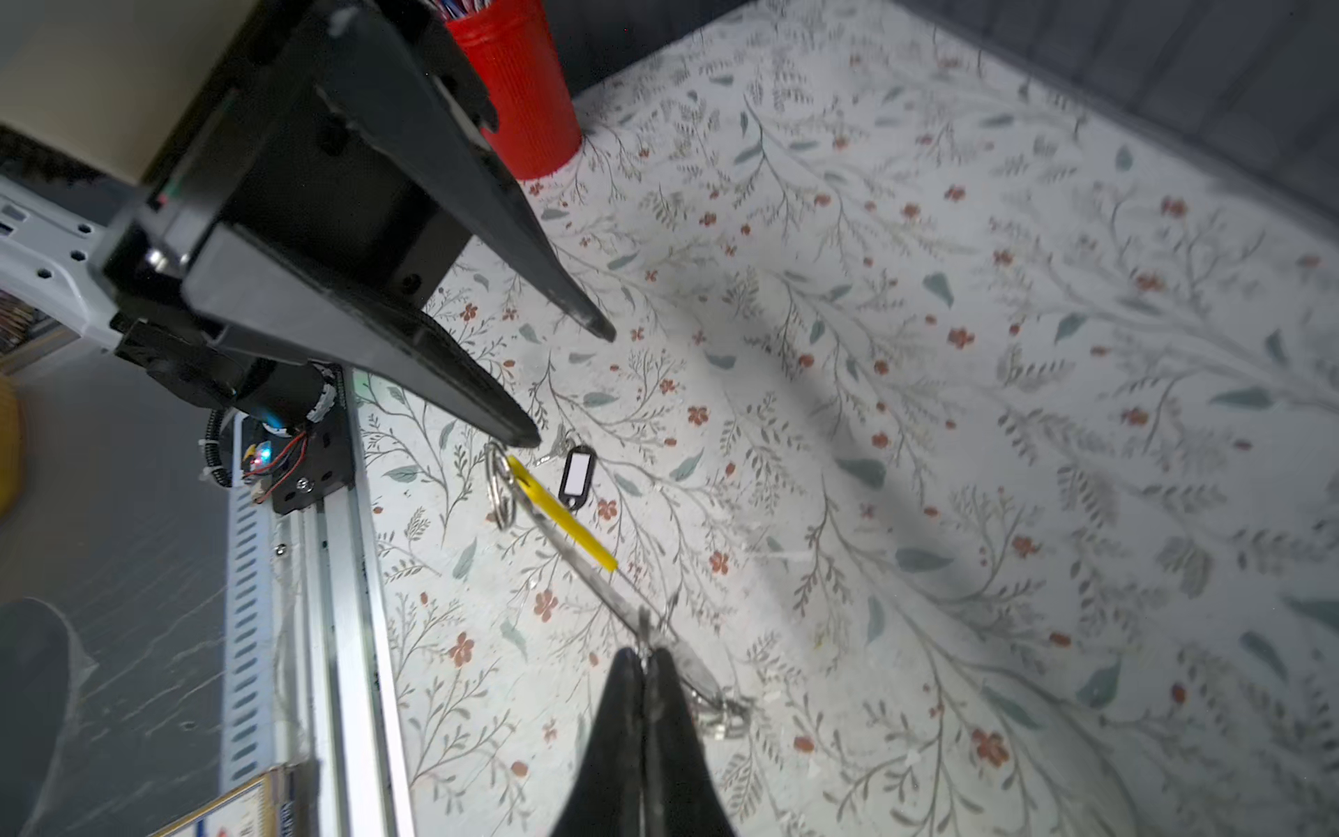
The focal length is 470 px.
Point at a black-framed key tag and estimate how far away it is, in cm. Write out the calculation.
Pixel: (577, 472)
Edge pixels: (569, 511), (584, 445)
Size in the image = √((584 − 569)² + (511 − 445)²) = 68 px
Actual size ≈ 4.9 cm
Depth = focal length × actual size ÷ size in the image = 470 × 4.9 ÷ 68 = 33.9 cm
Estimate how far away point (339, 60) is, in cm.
10.0
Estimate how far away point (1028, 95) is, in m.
0.437
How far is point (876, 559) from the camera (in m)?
0.294
